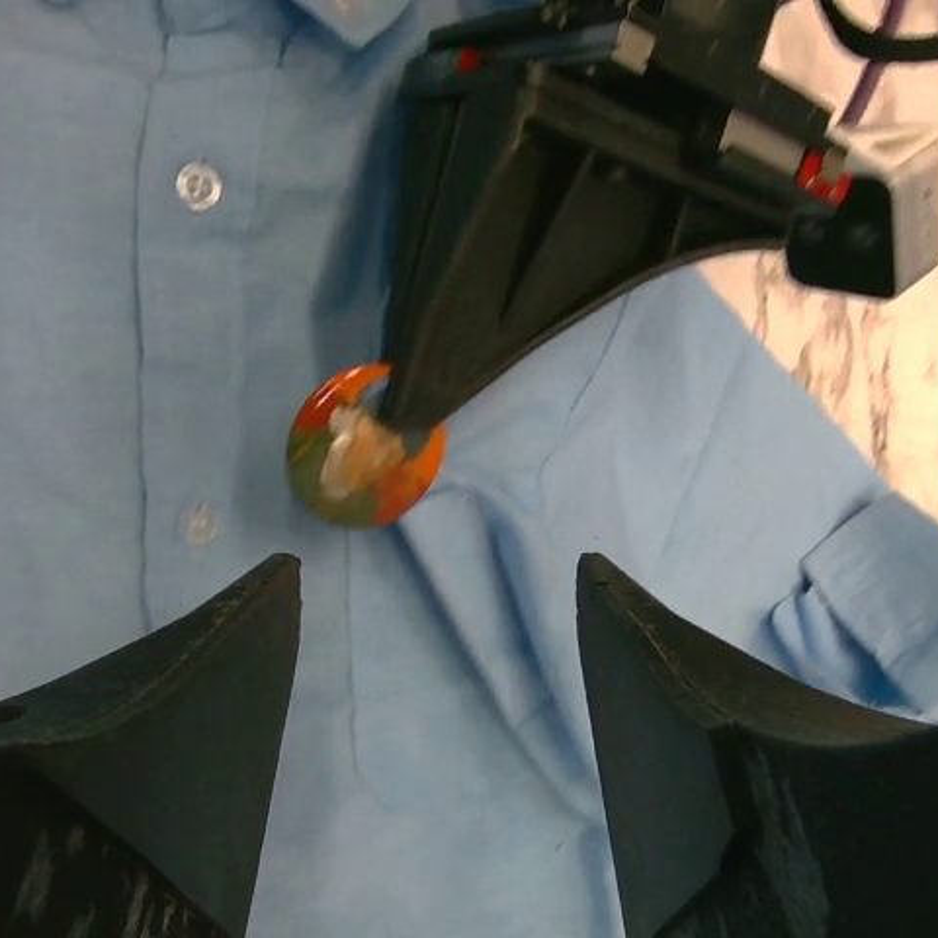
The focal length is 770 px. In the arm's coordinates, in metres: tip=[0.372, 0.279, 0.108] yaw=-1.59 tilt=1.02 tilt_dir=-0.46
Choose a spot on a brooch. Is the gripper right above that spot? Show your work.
Brooch: at (366, 450)
Going straight down, the gripper lands at: (277, 545)
Error right in the image: about 0.008 m
Error up in the image: about 0.026 m
Image right, in the arm's axes = (cos(yaw), sin(yaw)) = (cos(-1.59), sin(-1.59)) = (-0.019, -1.000)
Image up, in the arm's axes = (-sin(yaw), cos(yaw)) = (1.000, -0.019)
Move = error right * image right + error up * image up = 0.008 * (-0.019, -1.000) + 0.026 * (1.000, -0.019) = (0.026, -0.008) m
New position = tip + move = (0.372, 0.279) + (0.026, -0.008) = (0.398, 0.271) m
Length of the move = sqrt(0.026^2 + (-0.008)^2) = 0.027 m
Lined up (within 0.02 m)? 0.027 >= 0.02, so no
